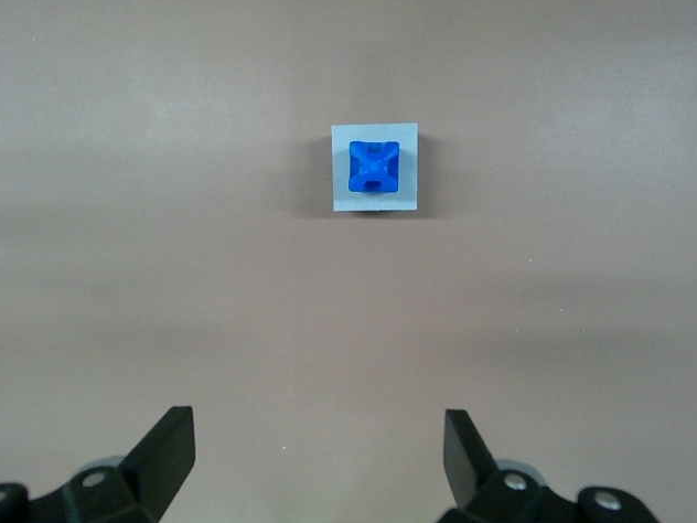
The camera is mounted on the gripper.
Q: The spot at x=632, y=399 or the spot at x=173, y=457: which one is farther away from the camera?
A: The spot at x=632, y=399
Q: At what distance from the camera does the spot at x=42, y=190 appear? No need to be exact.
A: 569 millimeters
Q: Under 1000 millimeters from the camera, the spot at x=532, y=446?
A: Yes
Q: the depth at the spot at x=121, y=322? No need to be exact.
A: 597 millimeters
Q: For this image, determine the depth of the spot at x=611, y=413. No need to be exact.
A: 570 millimeters
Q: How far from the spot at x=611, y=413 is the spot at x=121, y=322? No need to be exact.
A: 689 millimeters
